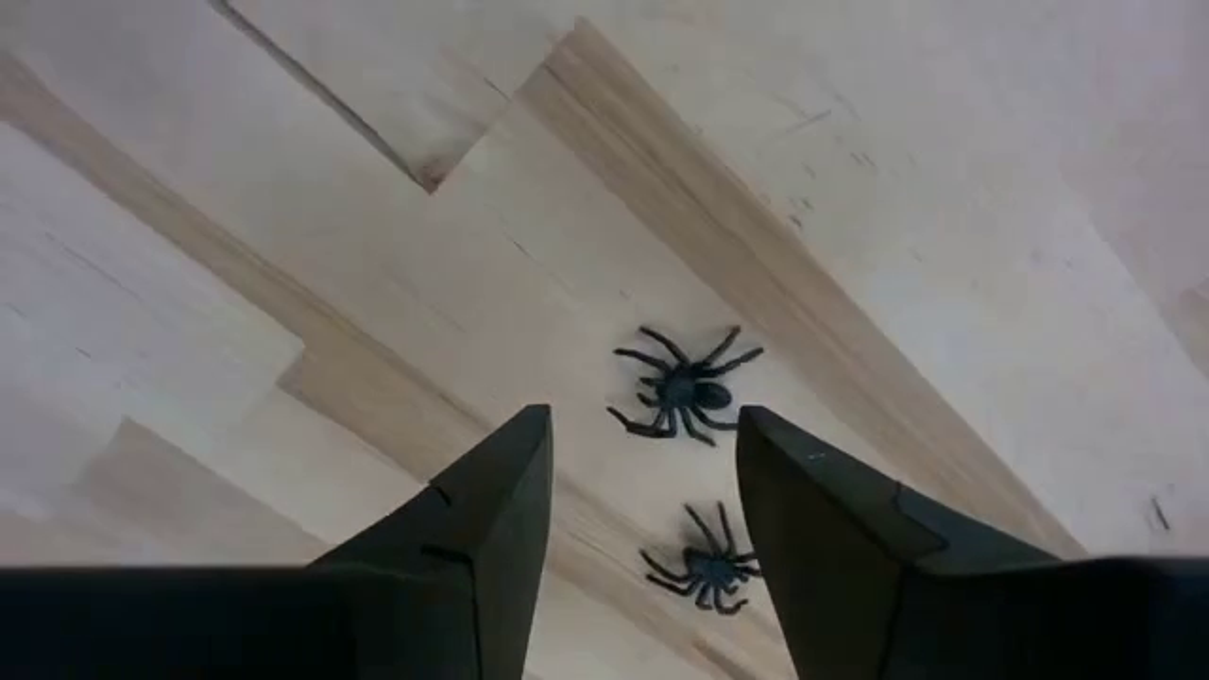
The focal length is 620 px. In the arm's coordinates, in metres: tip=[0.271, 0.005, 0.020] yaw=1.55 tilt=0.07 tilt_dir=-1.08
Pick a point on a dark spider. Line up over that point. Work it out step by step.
Dark spider: pixel (690, 395)
Where the gripper would land: (658, 373)
Gap right in the picture ≈ 0.007 m
Gap up in the picture ≈ -0.005 m
Picture right, in the arm's axes = (cos(yaw), sin(yaw)) = (cos(1.55), sin(1.55)) = (0.021, 1.000)
Picture up, in the arm's axes = (-sin(yaw), cos(yaw)) = (-1.000, 0.021)
Move = gap right · picture right + gap up · picture up = 0.007 · (0.021, 1.000) + (-0.005) · (-1.000, 0.021) = (0.005, 0.007) m
Target = tip + move = (0.271, 0.005) + (0.005, 0.007) = (0.276, 0.012) m
Length of the move = √(0.005² + 0.007²) = 0.009 m
Lined up before moving (within 0.02 m)? 0.009 < 0.02, so yes
